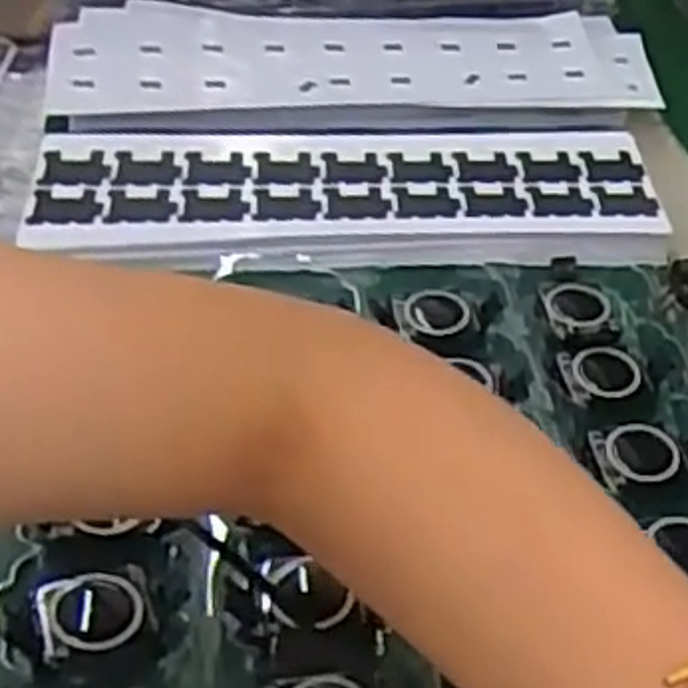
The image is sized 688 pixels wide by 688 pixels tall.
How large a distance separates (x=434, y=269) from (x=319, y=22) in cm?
20.8

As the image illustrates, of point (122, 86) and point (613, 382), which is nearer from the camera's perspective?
point (613, 382)

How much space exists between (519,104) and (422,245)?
137mm

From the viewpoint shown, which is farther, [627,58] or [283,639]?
[627,58]

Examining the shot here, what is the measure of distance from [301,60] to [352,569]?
407mm

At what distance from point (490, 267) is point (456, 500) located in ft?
0.880

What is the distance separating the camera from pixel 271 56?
666mm

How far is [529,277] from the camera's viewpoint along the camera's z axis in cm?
54.2

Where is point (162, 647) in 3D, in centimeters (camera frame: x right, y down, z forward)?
(-5.5, 9.3, 39.5)

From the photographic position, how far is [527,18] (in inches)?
27.47

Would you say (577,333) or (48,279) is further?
(577,333)

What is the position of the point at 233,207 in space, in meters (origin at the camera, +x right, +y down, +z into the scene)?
(-0.051, -0.064, 0.571)

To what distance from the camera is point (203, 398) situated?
30.4 cm

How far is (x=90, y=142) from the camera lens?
0.603m

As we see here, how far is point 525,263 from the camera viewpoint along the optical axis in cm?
55.3

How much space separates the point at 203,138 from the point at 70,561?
0.839ft

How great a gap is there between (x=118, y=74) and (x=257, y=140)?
3.69 inches

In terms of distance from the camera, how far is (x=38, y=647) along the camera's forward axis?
0.390 m

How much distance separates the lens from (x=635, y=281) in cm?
54.1

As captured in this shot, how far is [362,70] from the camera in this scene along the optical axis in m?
0.653

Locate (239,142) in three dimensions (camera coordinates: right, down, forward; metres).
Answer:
(-0.052, -0.101, 0.606)

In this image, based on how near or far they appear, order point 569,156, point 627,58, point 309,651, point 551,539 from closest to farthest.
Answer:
point 551,539, point 309,651, point 569,156, point 627,58

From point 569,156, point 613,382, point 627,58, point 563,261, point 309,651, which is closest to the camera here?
point 309,651
